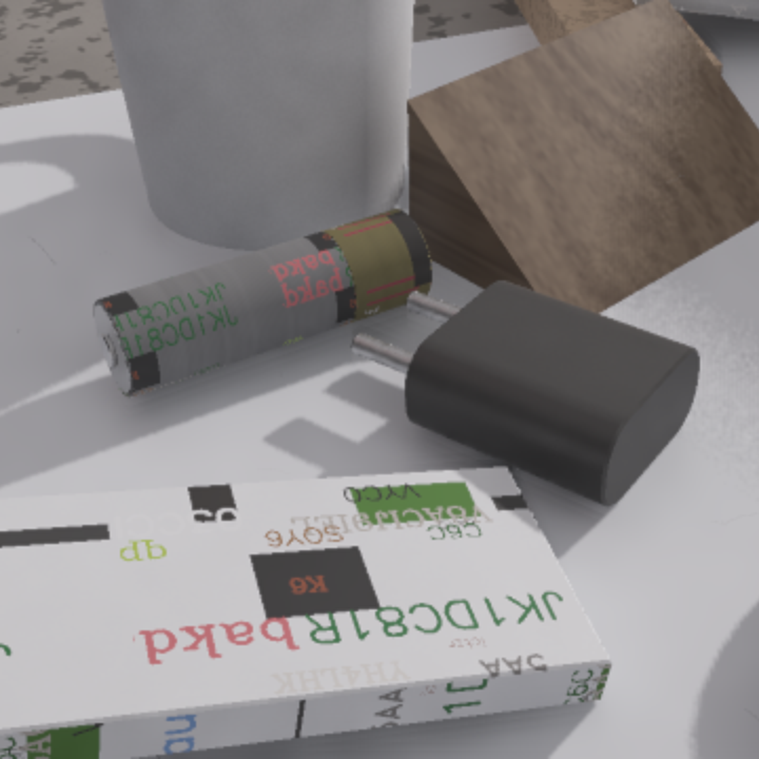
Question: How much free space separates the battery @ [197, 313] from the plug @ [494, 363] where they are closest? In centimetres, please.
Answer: 0.4

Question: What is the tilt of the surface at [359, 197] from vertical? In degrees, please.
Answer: 4

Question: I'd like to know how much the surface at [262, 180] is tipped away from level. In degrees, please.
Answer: 86

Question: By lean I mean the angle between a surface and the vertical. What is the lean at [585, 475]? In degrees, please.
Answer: 1

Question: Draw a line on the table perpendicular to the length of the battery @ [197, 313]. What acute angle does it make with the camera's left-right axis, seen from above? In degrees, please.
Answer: 62

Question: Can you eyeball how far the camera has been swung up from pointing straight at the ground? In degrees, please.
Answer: 53

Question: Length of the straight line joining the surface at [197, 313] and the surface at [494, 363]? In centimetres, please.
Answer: 6.2

